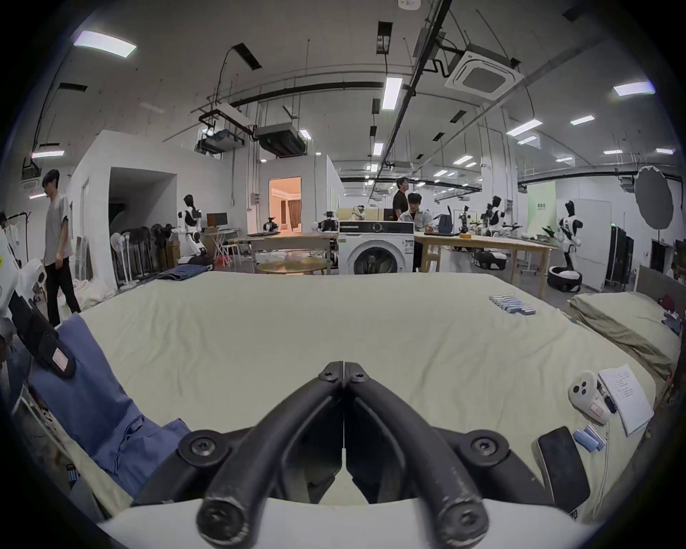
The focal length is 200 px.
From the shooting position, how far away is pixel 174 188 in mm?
3578

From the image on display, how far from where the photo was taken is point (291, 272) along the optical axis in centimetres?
174.5

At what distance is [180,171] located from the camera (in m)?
3.599

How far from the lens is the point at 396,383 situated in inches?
12.91

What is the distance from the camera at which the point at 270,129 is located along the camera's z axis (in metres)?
4.325

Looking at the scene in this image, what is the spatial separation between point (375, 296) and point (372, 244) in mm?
851

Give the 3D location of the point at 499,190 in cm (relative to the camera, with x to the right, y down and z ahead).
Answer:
(498.2, -268.1, 485.8)

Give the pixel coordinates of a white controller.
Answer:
(588, 400)

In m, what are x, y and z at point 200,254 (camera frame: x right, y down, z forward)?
(-2.728, -0.388, 3.277)

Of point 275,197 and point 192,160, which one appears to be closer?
point 192,160

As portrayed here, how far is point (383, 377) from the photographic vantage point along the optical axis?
0.346m

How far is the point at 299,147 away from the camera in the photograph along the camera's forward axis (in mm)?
5426

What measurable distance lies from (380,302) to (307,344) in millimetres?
326

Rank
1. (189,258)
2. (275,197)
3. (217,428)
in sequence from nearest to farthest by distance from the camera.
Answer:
(217,428), (189,258), (275,197)

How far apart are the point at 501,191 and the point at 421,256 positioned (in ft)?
19.489

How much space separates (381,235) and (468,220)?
5.996m

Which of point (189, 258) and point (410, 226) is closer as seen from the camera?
point (410, 226)

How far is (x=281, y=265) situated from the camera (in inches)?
77.84
